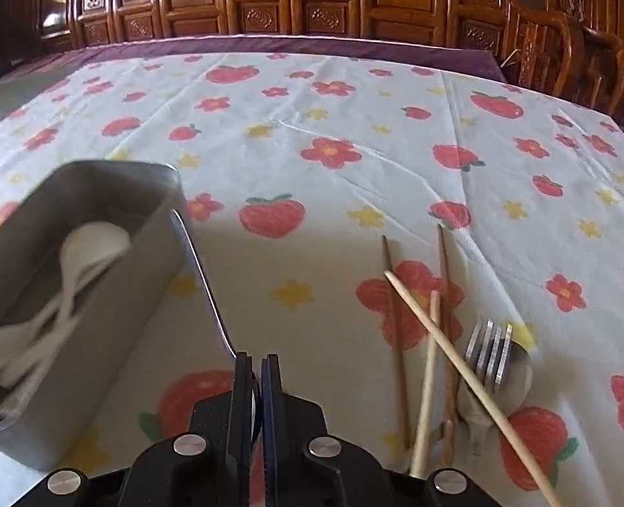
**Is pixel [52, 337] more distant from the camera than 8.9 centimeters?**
Yes.

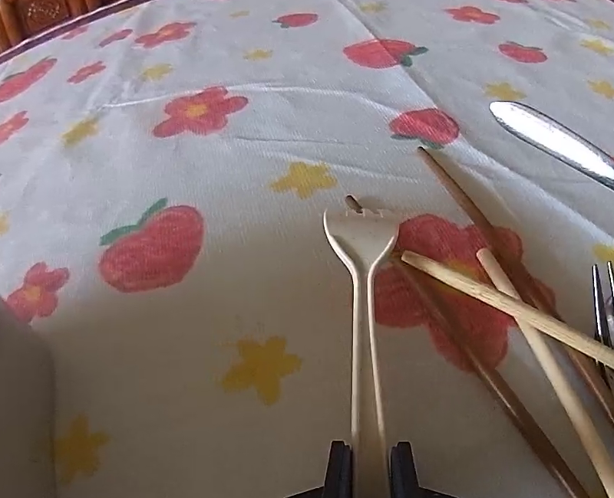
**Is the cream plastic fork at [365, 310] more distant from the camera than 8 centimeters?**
Yes.

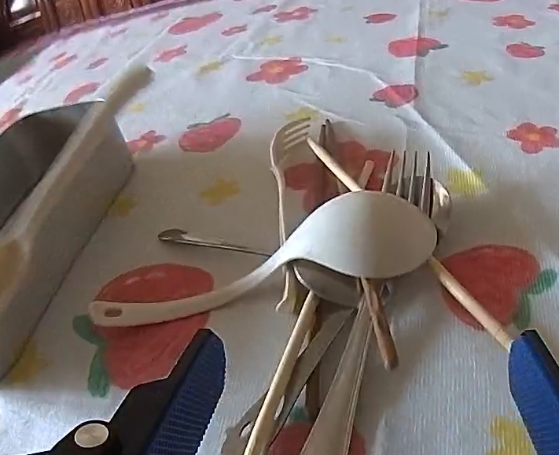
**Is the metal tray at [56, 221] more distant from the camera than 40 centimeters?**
No.

